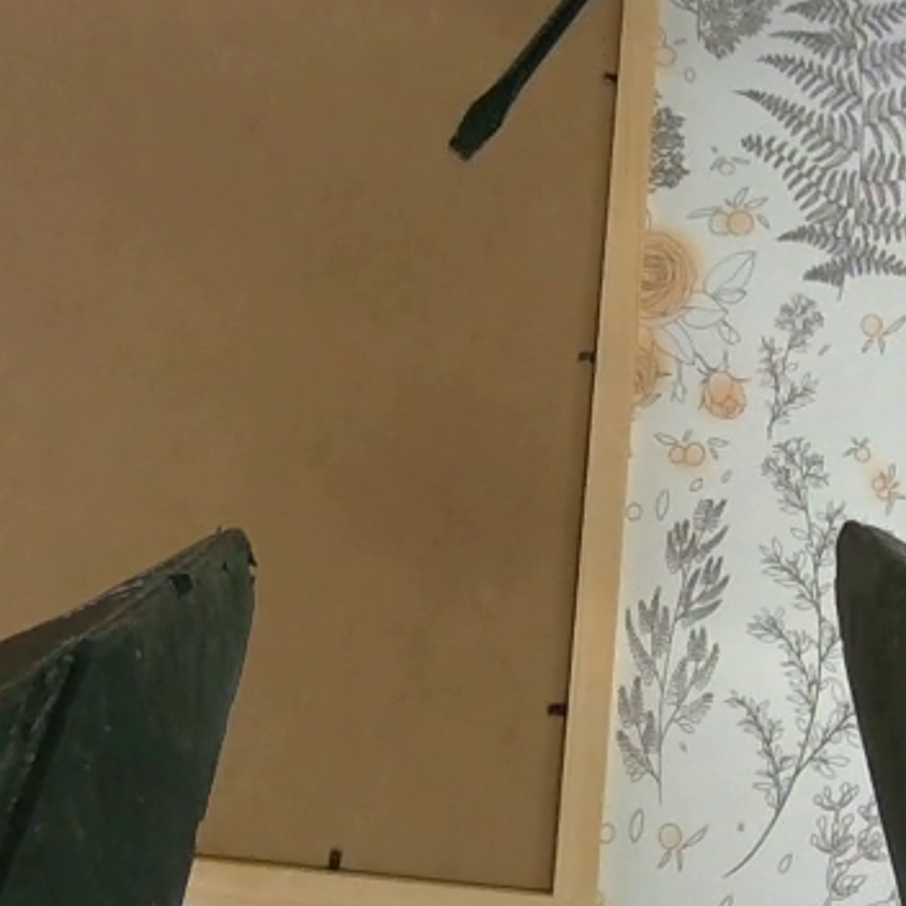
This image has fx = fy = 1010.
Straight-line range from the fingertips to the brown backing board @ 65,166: 35.9 cm.
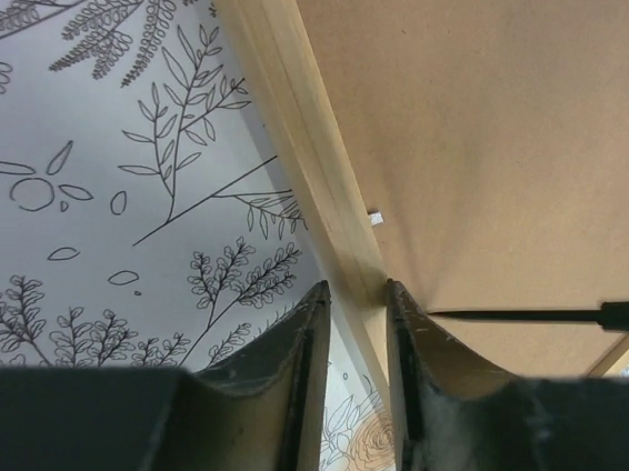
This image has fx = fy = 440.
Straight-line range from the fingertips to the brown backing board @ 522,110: 9.9 cm.
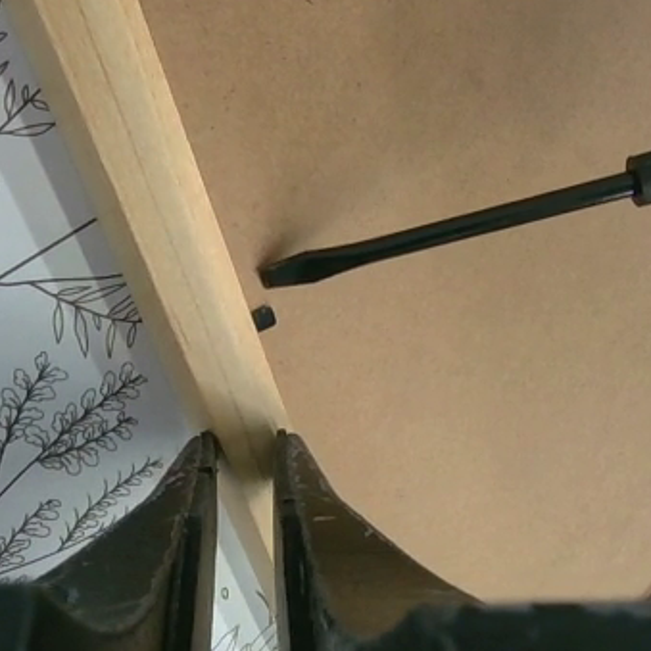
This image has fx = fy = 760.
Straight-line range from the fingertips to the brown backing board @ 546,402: 10.0 cm.
